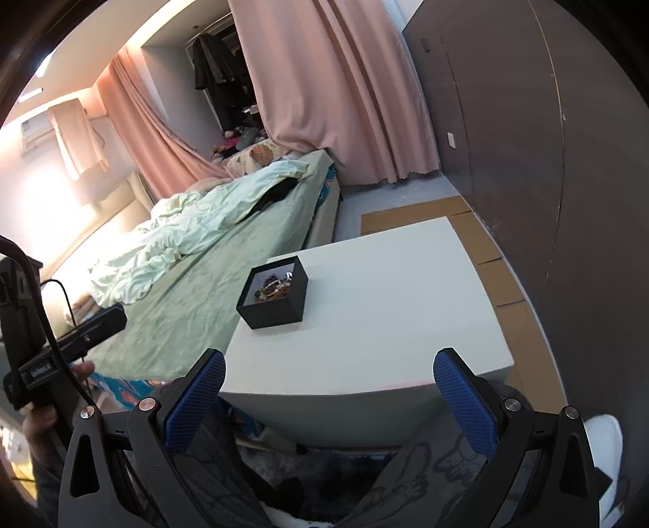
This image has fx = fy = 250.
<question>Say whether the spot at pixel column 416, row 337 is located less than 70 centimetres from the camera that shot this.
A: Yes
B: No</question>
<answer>A</answer>
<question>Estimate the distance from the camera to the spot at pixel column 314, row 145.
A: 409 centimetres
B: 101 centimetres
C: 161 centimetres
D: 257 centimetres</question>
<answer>C</answer>
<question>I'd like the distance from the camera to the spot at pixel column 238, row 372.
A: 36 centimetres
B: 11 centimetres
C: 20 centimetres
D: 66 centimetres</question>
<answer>A</answer>
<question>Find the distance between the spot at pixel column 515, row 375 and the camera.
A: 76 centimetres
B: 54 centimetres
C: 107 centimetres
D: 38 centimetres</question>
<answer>B</answer>
